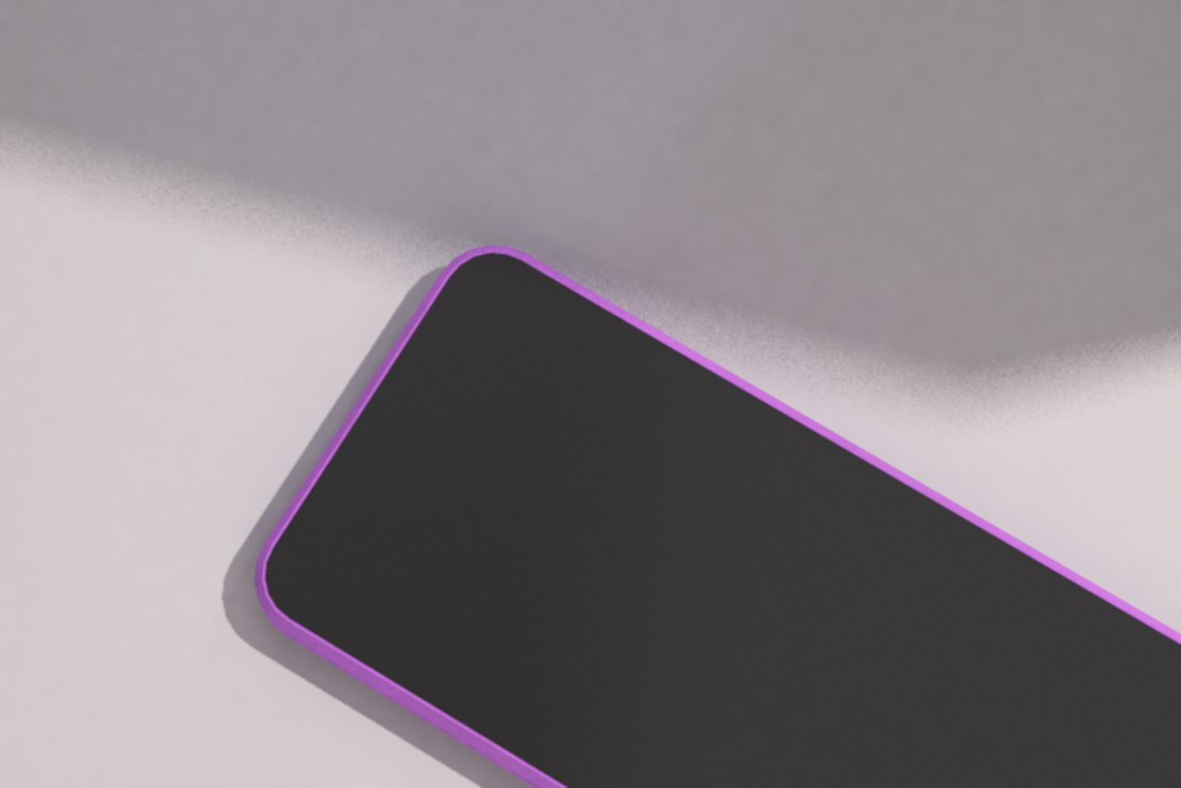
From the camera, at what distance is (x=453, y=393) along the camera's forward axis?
0.483m

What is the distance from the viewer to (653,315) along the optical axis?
0.496 metres

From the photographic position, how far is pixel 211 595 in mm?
482

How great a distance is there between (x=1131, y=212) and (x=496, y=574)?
12.9cm

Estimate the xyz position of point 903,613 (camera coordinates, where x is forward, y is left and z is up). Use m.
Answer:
(0.475, -0.052, -0.036)

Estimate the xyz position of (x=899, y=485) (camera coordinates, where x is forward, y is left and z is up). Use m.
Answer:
(0.480, -0.051, -0.015)

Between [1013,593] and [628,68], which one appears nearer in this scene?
[1013,593]

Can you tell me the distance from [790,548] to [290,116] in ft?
0.383

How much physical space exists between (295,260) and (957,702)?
0.445ft

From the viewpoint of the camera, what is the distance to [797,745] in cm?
46.8

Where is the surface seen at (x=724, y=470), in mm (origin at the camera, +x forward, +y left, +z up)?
(481, -22, -13)

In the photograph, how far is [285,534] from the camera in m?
0.476

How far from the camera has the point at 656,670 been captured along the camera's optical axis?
471mm

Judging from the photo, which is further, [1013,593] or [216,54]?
[216,54]

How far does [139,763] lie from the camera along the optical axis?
1.555ft

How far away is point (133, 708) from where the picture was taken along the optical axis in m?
0.476

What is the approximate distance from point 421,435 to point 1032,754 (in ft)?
0.372

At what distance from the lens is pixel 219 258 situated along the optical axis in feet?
1.633

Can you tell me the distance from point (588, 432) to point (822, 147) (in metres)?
0.068
